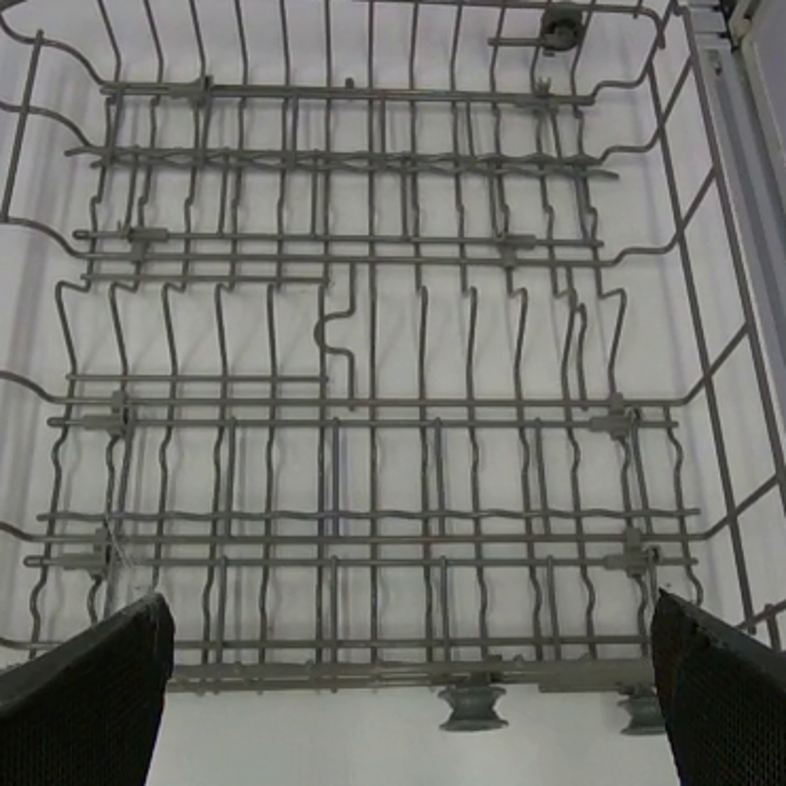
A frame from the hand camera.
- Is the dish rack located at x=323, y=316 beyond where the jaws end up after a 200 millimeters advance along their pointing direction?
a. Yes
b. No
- a
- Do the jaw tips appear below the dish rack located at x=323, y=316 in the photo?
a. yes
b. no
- a
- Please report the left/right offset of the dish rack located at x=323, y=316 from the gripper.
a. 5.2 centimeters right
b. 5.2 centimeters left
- b
